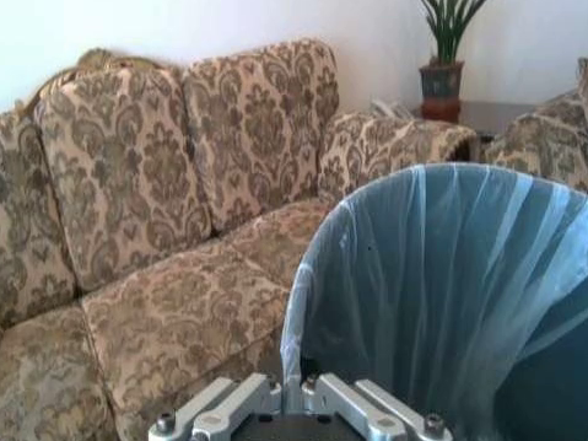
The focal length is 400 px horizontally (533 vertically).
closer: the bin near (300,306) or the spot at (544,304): the bin near (300,306)
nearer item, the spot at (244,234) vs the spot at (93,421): the spot at (93,421)
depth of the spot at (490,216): 25 centimetres
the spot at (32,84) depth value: 149 centimetres
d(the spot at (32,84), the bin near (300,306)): 170 centimetres
